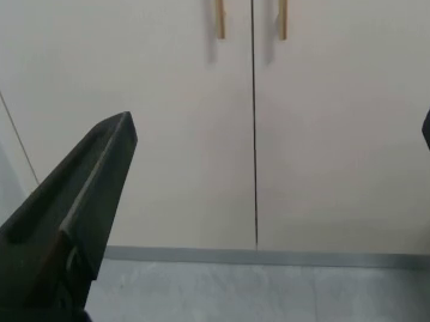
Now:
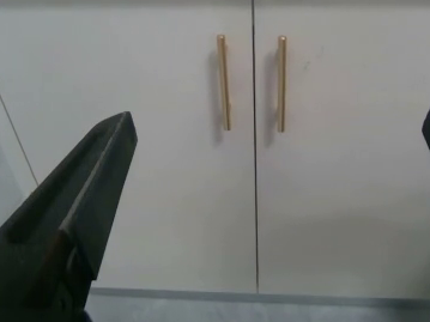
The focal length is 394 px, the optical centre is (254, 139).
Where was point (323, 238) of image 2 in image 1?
[330, 182]
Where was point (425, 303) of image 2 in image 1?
out of view
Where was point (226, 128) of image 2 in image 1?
[221, 38]
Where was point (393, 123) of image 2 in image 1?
[410, 34]
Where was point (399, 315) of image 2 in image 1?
[409, 277]
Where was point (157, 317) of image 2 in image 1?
[147, 280]
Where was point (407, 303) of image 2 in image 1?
[420, 264]
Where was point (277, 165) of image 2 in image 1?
[278, 89]
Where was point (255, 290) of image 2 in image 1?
[254, 247]
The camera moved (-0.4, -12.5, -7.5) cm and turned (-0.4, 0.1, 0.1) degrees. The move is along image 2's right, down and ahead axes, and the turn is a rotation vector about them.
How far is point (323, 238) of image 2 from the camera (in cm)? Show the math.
In image 1: (330, 182)
Lens distortion: small
Without the rotation = (330, 182) rotated by (0.4, -0.1, -0.1) degrees = (329, 179)
Parallax in y = 179 - 238 = -59 px
Pixels from centre = 179 - 139 = 40 px
Depth = (focal length * move down - pixels from centre * move ahead) / parallax = (394 * (-12.5) - 40 * (-7.5)) / (-59) = (-4925 - (-300)) / (-59) = -4625 / (-59) = 78.4 cm
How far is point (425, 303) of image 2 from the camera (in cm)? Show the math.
In image 1: out of view, so can't triangulate
Estimated depth: about 93.8 cm
